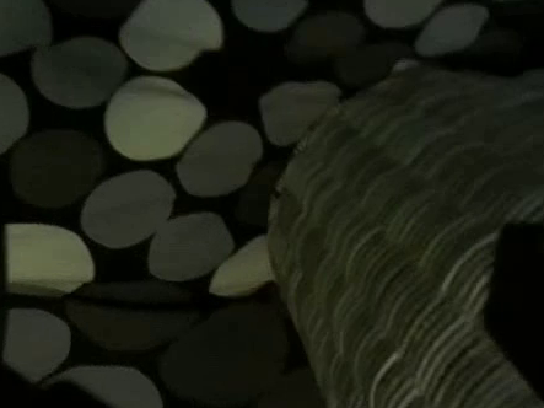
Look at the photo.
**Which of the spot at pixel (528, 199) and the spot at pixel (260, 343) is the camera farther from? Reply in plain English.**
The spot at pixel (260, 343) is the farther one.

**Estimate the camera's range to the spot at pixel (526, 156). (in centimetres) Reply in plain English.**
Roughly 41.0 cm from the viewpoint.

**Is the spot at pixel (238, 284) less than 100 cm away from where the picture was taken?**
Yes.

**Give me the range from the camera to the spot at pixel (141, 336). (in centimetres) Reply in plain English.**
The spot at pixel (141, 336) sits about 58.8 cm away.

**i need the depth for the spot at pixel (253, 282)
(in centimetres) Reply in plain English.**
It's about 59.4 cm away.

